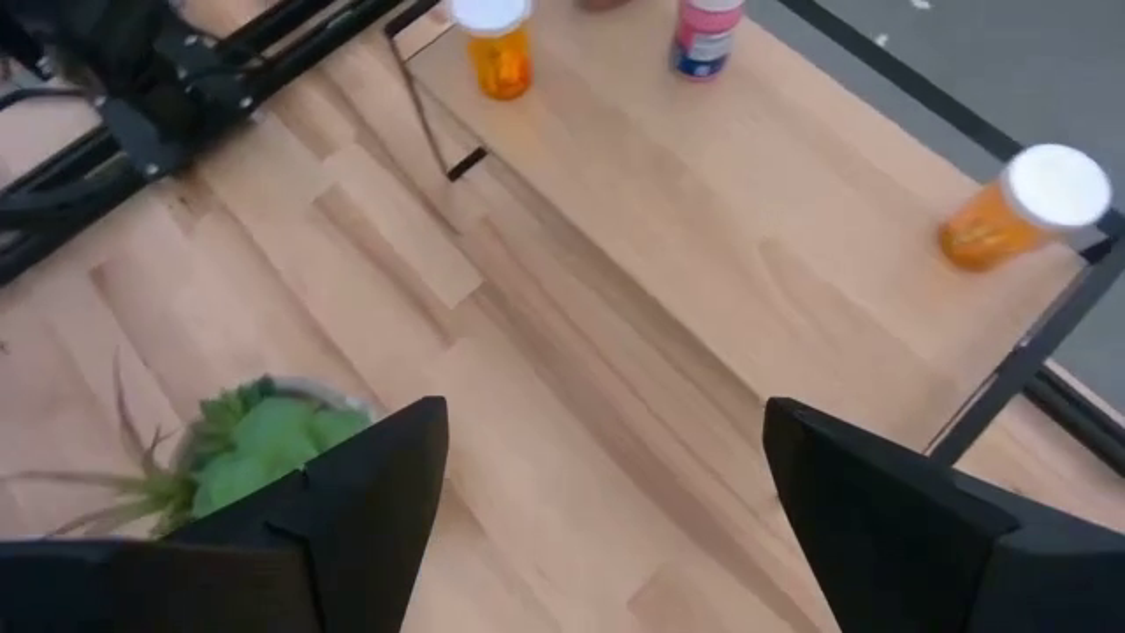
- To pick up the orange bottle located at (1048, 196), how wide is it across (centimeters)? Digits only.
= 4.2
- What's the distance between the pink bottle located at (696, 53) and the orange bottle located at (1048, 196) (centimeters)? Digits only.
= 20.3
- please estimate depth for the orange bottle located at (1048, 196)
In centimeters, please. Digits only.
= 27.4
